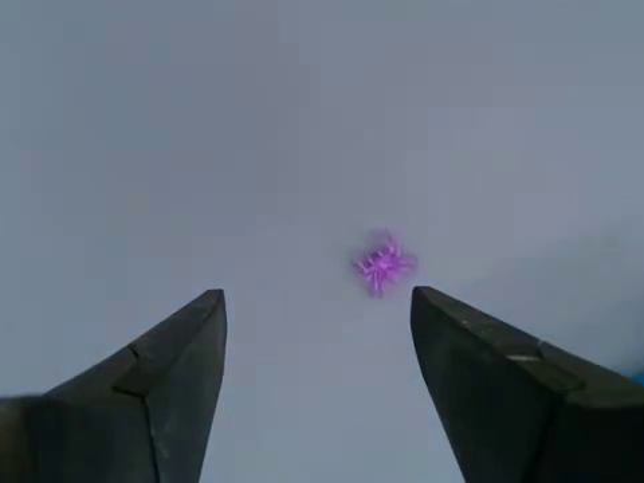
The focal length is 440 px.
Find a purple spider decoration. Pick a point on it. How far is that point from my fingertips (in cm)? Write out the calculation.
Where the fingertips would meet: pixel (318, 315), depth ≈ 10.9 cm
Purple spider decoration: pixel (387, 263), depth ≈ 19.7 cm
Forward = object depth - fingertip depth = 19.7 - 10.9 = 8.8 cm
Right of the fingertips ≈ 4.0 cm
Down from the fingertips ≈ -0.8 cm
Total distance = √(forward² + right² + down²) = √(8.8² + 4.0² + (-0.8)²) = 9.7 cm
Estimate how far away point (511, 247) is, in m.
0.204
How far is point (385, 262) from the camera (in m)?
0.197
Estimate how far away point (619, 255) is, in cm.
21.2
